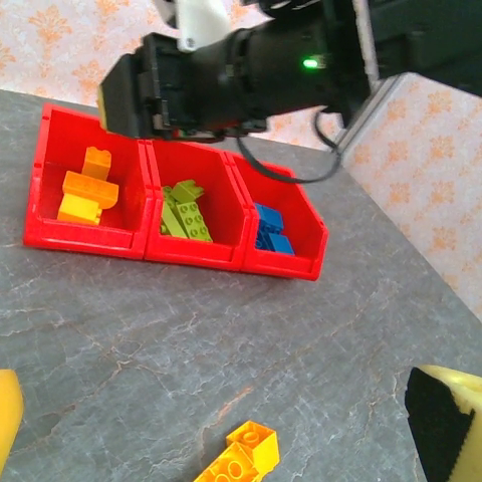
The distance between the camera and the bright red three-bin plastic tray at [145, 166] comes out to 45.2 centimetres.
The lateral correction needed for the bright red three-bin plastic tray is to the left.
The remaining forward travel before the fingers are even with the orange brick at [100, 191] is 38.3 centimetres.
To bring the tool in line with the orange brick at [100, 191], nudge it left.
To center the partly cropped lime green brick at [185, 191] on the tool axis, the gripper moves 3.5 centimetres to the left and 9.3 centimetres down.
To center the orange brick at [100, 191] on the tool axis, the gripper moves 13.3 centimetres to the left and 8.0 centimetres down.
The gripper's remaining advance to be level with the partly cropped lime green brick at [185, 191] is 42.2 centimetres.
